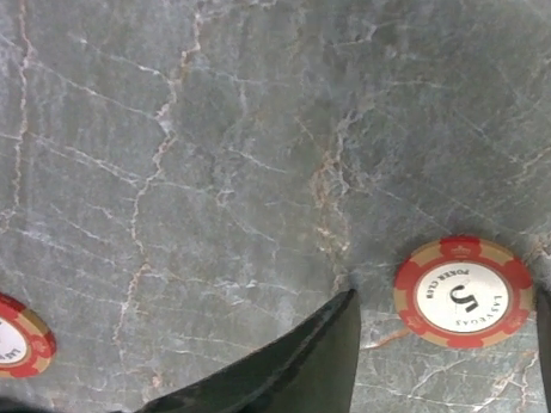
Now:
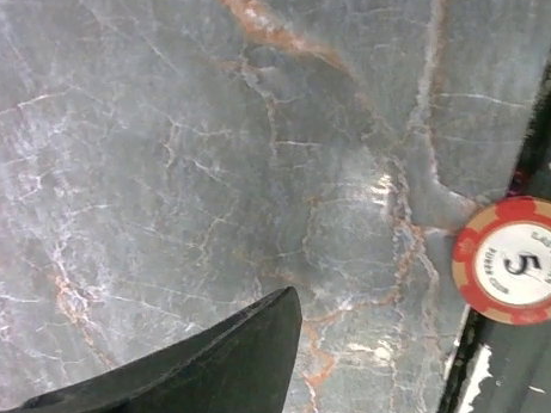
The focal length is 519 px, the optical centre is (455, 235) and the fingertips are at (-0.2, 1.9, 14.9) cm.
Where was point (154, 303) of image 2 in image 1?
[430, 211]
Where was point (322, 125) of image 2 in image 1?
out of view
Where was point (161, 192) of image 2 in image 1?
[518, 90]
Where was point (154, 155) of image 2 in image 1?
[539, 45]
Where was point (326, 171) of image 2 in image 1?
out of view
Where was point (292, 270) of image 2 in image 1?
out of view
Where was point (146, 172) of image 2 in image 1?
[516, 61]
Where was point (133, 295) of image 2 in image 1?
[412, 195]
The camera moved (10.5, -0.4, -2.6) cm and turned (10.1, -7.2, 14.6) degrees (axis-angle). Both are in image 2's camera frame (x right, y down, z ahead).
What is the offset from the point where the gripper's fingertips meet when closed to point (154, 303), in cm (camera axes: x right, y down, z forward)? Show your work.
In image 1: (430, 211)
Lens distortion: small
With the camera's turn undone = (430, 211) rotated by (-10.1, 7.2, -14.6) degrees = (501, 301)
Disparity in x = 501 - 154 = 347 px
Pixels from centre = 501 - 455 = 46 px
Depth = (focal length × move right - pixels from centre × move ahead) / disparity = (519 × 10.5 - 46 × (-2.6)) / 347 = (5449.5 - (-119.6)) / 347 = 5569.1 / 347 = 16.0 cm
Right of the camera = (x - centre x) × depth / focal length = (154 - 455) × 16.0 / 519 = -9.3 cm
Down from the camera = (y - centre y) × depth / focal length = (303 - 235) × 16.0 / 519 = 2.1 cm
Offset = (right, down, depth) - fingertips = (-9.3, 2.1, 16.0) - (-0.2, 1.9, 14.9) = (-9.1, 0.2, 1.1) cm
Would closing now pinch that exact spot? no
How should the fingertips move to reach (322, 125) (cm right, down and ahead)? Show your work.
In image 1: out of view, so can't triangulate
Depth ≈ 13.5 cm
Right of the camera = (x - centre x) × depth / focal length = (322 - 455) × 13.5 / 519 = -3.5 cm
Down from the camera = (y - centre y) × depth / focal length = (125 - 235) × 13.5 / 519 = -2.9 cm
Offset = (right, down, depth) - fingertips = (-3.5, -2.9, 13.5) - (-0.2, 1.9, 14.9) = (-3.3, -4.8, -1.4) cm
Would closing now pinch that exact spot? no
